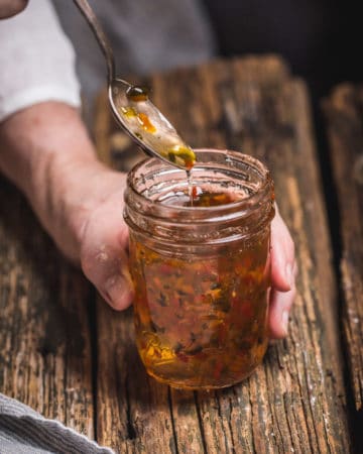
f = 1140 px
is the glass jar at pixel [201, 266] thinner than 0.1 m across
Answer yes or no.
Yes
